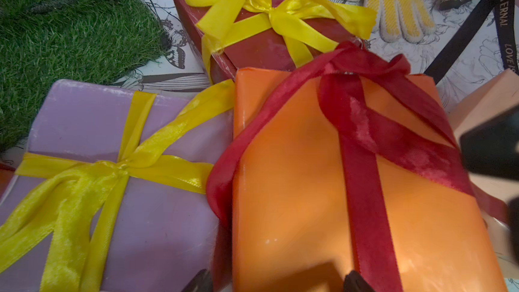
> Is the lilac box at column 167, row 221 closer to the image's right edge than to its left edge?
no
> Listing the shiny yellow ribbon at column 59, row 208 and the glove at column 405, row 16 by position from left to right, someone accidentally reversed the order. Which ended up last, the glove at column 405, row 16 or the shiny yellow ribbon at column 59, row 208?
the shiny yellow ribbon
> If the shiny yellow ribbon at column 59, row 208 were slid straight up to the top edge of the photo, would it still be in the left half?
yes
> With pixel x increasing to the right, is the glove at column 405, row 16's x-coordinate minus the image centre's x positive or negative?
positive
